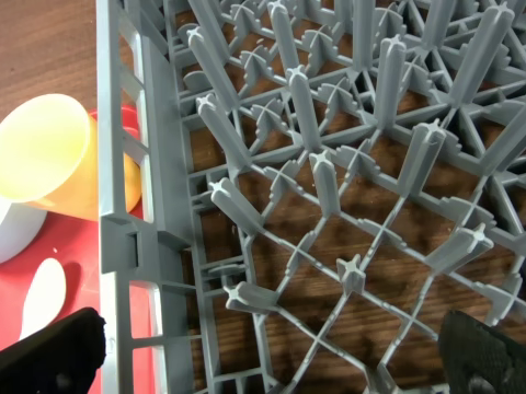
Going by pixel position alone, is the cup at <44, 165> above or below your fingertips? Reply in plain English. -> In the 2D image, the cup at <44, 165> is above the fingertips.
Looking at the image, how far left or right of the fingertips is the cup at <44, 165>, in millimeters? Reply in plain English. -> The lateral move that lines the hand up with the cup at <44, 165> is 167 mm to the left.
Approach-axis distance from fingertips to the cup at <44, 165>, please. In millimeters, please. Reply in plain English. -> The forward distance from the fingertips along the approach axis to the cup at <44, 165> is 171 mm.
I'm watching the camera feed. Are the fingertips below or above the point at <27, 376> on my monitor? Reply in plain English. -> The fingertips appear above the point at <27, 376> in the photo.
